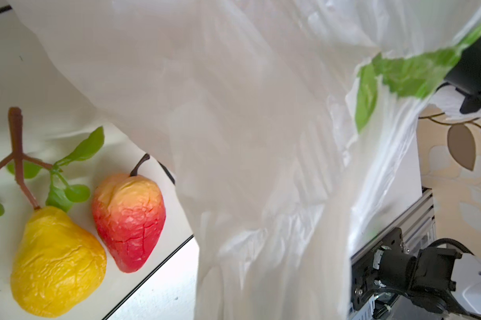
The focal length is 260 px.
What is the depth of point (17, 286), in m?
0.16
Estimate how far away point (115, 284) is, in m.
0.23
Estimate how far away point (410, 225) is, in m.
0.62
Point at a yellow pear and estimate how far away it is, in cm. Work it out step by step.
Pixel: (60, 259)
Edges: (20, 241), (87, 296)
Size in the image = sqrt((87 - 20)**2 + (296 - 241)**2) = 87 px
Real size ~ 5.3 cm
Distance from the camera = focal length * real size / size in the image = 260 * 5.3 / 87 = 15.8 cm
